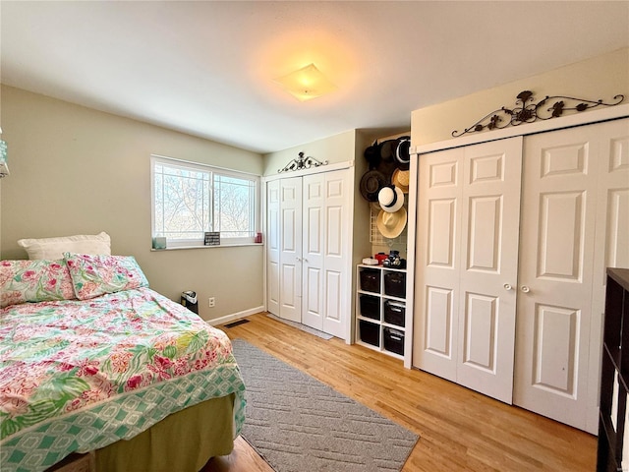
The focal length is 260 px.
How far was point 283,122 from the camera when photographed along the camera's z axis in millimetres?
2682

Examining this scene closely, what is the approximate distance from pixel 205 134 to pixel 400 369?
10.8 ft

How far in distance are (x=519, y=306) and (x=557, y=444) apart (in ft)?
2.69

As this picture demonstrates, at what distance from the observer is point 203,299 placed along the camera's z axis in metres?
3.27

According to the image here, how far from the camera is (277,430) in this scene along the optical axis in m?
1.68

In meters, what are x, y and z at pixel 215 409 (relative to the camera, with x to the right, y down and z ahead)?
(-0.53, 0.93, 1.39)

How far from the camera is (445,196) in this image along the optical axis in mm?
2211

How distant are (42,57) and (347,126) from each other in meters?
2.38

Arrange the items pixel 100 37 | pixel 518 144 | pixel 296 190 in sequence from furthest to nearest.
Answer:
1. pixel 296 190
2. pixel 518 144
3. pixel 100 37

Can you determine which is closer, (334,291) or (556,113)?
(556,113)

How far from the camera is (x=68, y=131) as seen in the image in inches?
90.6

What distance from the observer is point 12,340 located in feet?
4.18

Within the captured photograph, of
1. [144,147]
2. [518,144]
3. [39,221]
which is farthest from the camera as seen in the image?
[144,147]

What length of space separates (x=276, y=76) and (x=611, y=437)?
2597mm

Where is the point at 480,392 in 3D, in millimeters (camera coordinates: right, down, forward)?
(1312, 1242, 2061)

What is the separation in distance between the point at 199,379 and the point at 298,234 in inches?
90.1

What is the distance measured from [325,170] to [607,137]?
224 centimetres

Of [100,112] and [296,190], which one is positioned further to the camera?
[296,190]

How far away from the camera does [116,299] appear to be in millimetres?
1960

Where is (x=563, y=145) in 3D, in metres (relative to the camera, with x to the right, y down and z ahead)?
(1.63, -0.60, 1.71)

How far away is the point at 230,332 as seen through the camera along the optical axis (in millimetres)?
3180

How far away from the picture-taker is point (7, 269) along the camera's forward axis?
5.88 ft
